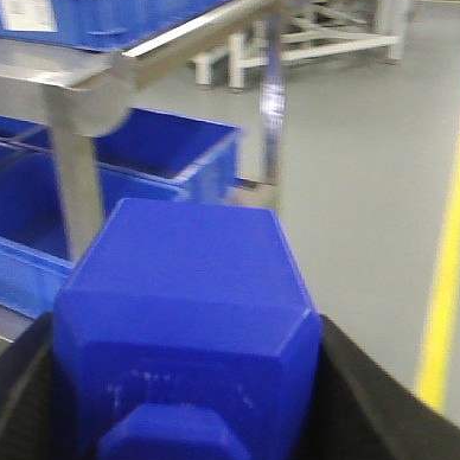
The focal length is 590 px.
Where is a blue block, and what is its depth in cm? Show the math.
Position in the image: (187, 308)
Edge pixels: (56, 356), (315, 358)
Size in pixels = sqrt((315 - 56)^2 + (358 - 356)^2) = 259 px
True size: about 4.4 cm
Depth = focal length * true size / size in pixels = 590 * 4.4 / 259 = 10.0 cm
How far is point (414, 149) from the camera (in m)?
2.545
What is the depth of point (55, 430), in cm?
10.1
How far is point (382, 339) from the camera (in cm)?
156.4
